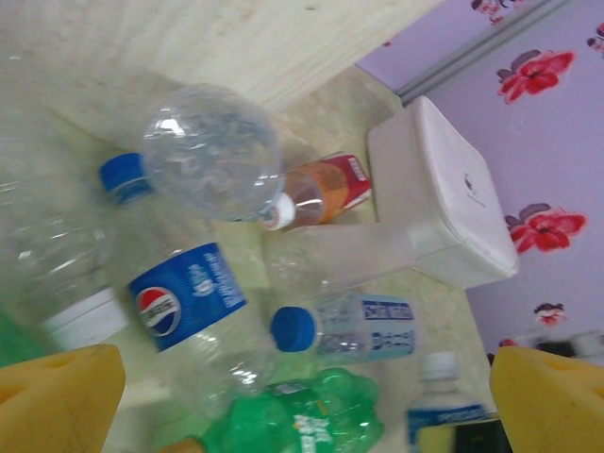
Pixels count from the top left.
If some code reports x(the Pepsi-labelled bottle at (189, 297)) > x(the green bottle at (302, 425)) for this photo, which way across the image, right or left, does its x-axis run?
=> Left
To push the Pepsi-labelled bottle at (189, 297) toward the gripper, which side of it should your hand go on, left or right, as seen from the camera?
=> Left
